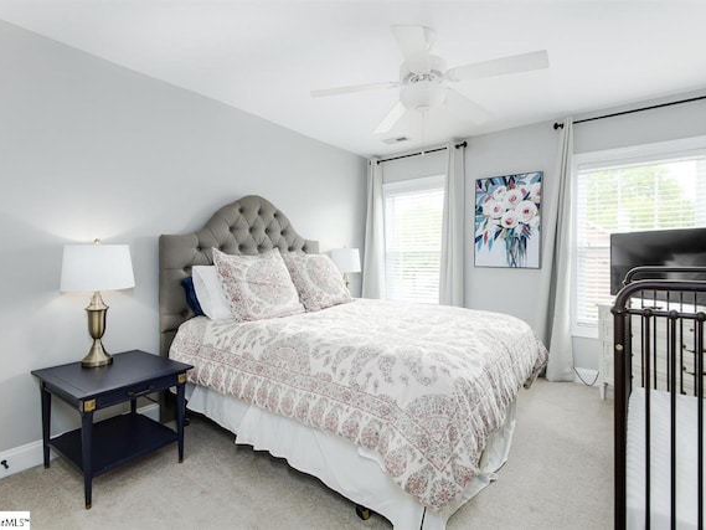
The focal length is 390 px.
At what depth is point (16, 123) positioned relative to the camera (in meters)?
2.35

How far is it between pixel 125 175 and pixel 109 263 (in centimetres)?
81

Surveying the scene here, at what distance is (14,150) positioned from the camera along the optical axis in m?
2.35

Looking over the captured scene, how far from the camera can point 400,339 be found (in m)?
2.14

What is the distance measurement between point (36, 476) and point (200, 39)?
2.76 meters

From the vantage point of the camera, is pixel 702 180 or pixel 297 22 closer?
pixel 297 22

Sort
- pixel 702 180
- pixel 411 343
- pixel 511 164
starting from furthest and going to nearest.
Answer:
pixel 511 164
pixel 702 180
pixel 411 343

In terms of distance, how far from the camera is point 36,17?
2.29 metres

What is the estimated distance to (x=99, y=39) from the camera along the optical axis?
249cm

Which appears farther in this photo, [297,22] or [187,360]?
[187,360]

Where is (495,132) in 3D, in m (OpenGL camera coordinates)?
(1.55, 1.44, -4.13)

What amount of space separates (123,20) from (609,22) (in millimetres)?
2844

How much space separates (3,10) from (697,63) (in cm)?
441

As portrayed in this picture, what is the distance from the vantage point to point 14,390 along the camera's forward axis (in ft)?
7.73

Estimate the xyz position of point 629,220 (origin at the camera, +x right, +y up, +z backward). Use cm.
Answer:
(252, 41, -341)

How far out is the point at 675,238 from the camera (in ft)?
9.34

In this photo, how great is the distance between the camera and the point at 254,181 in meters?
3.73

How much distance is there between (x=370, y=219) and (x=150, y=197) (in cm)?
272

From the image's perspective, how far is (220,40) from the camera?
2475 mm

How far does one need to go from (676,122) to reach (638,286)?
3029 millimetres

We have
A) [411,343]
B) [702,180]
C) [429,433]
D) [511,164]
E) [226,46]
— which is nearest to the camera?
[429,433]

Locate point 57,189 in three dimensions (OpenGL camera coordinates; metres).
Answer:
(-1.85, 0.47, -2.51)

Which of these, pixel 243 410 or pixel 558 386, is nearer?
pixel 243 410
